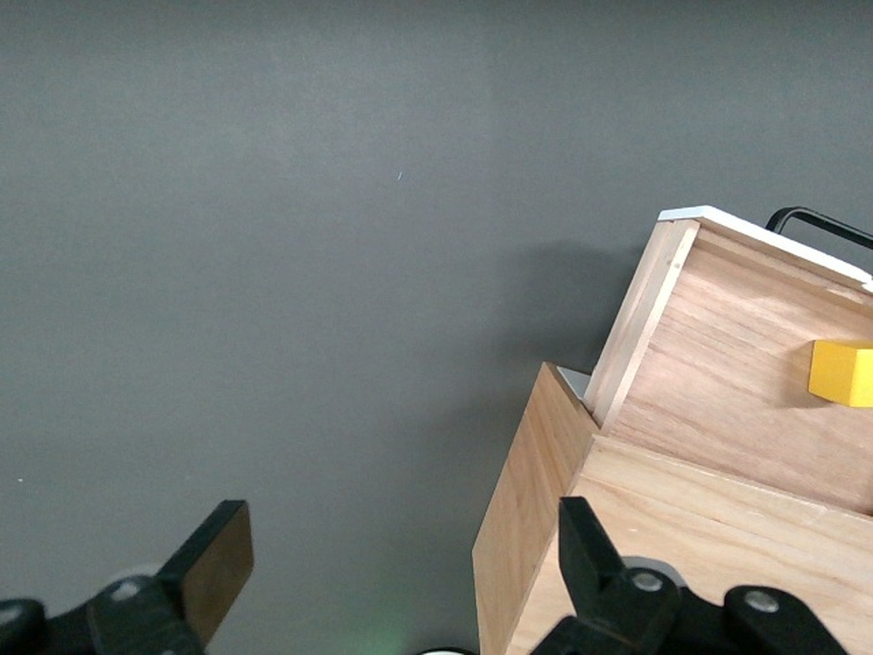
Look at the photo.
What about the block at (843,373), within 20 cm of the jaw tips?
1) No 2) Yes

1)

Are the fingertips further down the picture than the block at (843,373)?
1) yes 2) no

1)

